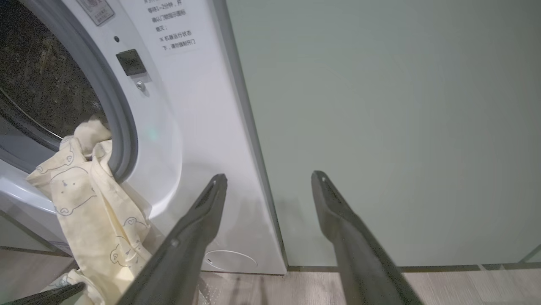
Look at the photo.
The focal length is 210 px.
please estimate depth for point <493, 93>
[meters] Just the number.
0.172

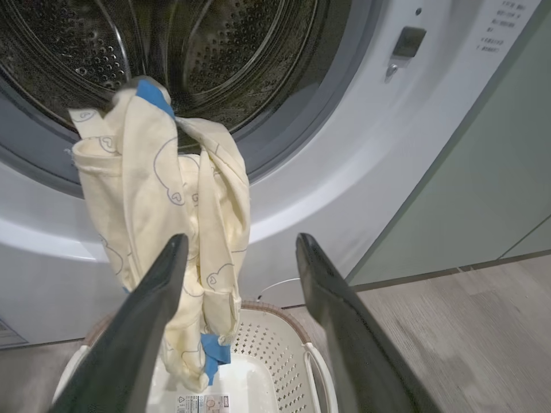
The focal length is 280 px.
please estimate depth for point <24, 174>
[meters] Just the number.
0.218

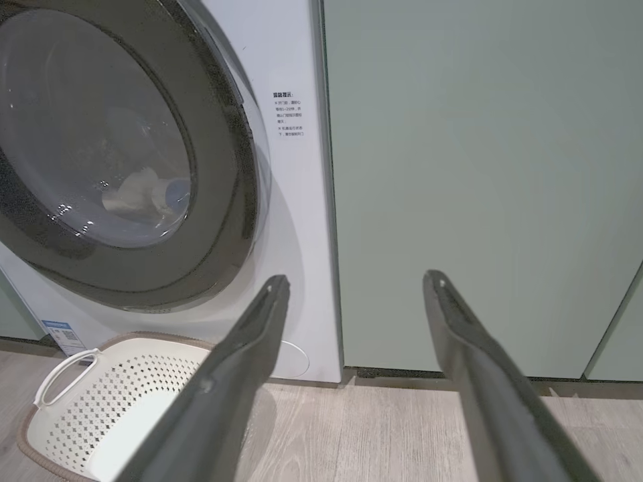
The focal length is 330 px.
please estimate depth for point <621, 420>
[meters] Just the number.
0.538

